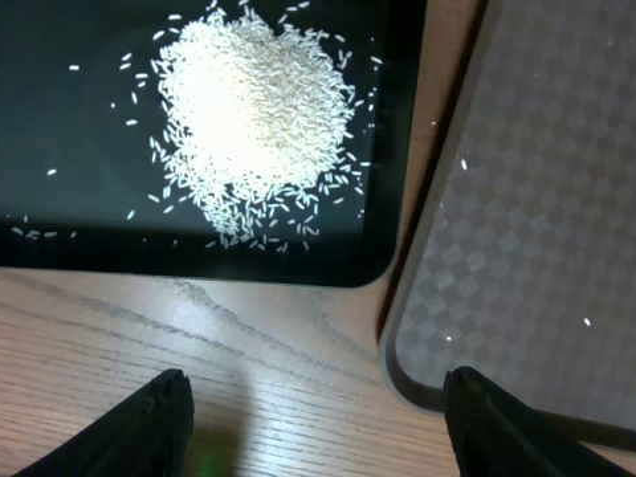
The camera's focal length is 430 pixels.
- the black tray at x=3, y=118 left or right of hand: Left
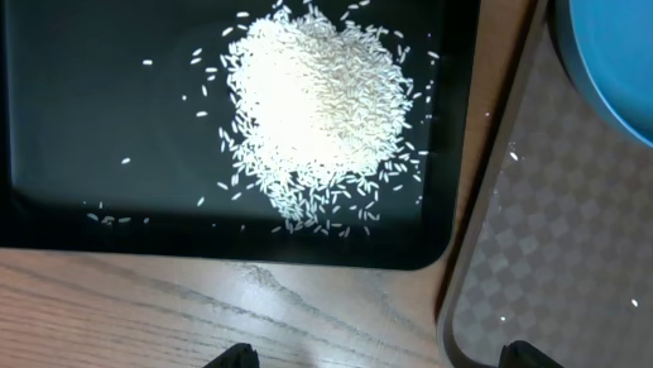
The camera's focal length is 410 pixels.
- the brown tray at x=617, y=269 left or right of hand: Right
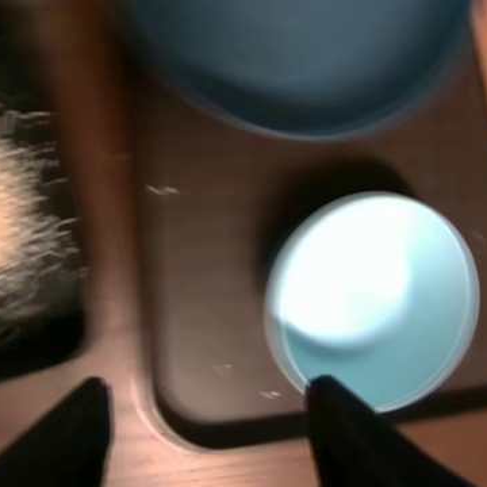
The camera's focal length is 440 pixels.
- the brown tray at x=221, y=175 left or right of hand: Right
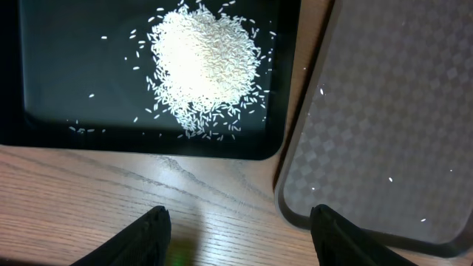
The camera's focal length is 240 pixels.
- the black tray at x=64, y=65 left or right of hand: Left
